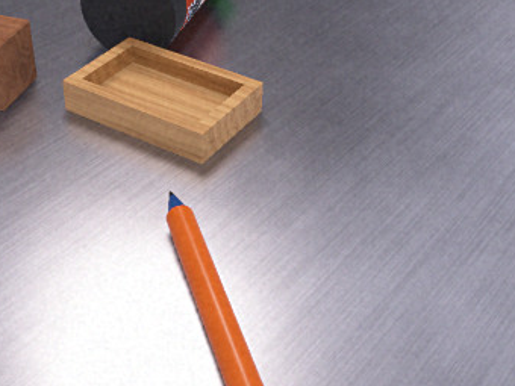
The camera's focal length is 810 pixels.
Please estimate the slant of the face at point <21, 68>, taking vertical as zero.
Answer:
0 degrees
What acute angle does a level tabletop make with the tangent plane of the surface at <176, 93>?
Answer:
0 degrees
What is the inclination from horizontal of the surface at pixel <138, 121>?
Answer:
90 degrees
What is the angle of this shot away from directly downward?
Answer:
51 degrees
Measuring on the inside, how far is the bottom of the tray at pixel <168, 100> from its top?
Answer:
0.009 metres
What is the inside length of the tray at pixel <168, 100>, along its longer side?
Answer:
0.065 metres
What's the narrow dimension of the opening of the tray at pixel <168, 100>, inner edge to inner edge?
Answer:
0.038 metres
